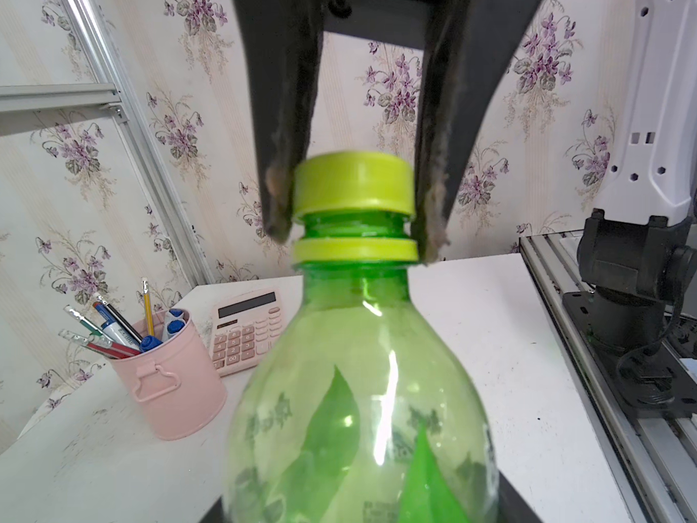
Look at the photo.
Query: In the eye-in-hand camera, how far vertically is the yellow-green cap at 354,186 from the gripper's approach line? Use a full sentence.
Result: To line the gripper up with the yellow-green cap at 354,186 in its own frame, it must move 7.3 cm up.
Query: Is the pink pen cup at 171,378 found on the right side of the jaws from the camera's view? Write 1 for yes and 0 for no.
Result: 0
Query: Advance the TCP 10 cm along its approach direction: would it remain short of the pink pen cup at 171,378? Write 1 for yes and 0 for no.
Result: 1
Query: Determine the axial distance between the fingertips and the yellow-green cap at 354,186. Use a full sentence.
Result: To be level with the yellow-green cap at 354,186, the gripper must still advance 1.1 cm.
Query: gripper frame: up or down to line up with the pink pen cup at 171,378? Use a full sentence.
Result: To aim directly at the pink pen cup at 171,378, the end effector must shift, in its own frame, down.
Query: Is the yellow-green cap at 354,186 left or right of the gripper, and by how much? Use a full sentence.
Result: Lining my fingers up with the yellow-green cap at 354,186 takes a sideways move of 0.4 cm to the left.
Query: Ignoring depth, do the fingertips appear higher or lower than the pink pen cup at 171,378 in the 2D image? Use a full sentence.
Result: The fingertips are lower in the 2D image.
